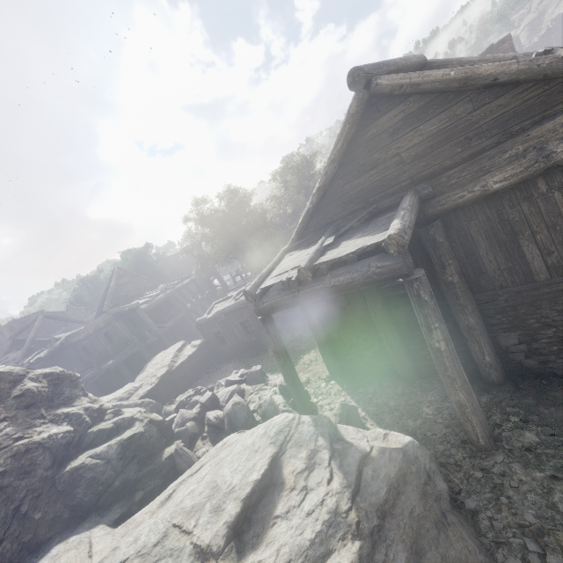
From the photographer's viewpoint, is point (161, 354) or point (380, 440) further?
point (161, 354)

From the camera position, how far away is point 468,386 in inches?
214

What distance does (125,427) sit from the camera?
8.27 meters

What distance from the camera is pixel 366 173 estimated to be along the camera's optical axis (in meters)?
7.07

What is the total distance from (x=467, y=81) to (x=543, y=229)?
3177 millimetres

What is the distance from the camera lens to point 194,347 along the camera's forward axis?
16859 millimetres

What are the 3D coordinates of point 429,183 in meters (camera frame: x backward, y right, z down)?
(-6.37, 3.35, -2.22)

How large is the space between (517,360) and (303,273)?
5.45 meters

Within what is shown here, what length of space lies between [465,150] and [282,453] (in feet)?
23.9

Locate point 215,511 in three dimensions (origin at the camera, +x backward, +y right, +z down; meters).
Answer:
(-5.09, -1.20, 4.16)

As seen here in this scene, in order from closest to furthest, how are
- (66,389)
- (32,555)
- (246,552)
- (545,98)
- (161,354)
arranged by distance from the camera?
1. (246,552)
2. (545,98)
3. (32,555)
4. (66,389)
5. (161,354)

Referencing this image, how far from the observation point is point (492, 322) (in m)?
6.71

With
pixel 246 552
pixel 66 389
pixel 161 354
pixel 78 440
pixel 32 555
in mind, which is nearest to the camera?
pixel 246 552

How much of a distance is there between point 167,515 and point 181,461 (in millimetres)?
2856

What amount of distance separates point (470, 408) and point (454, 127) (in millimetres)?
5588

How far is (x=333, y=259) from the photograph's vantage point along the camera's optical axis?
247 inches

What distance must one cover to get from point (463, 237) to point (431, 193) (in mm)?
1254

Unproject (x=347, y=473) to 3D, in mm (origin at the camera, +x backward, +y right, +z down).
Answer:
(-5090, 1201, 3475)

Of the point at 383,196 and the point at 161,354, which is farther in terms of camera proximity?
the point at 161,354

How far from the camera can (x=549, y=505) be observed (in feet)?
14.6

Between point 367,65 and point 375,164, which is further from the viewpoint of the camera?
point 375,164

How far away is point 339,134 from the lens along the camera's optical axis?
6727 millimetres

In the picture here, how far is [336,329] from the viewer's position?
9.62 m
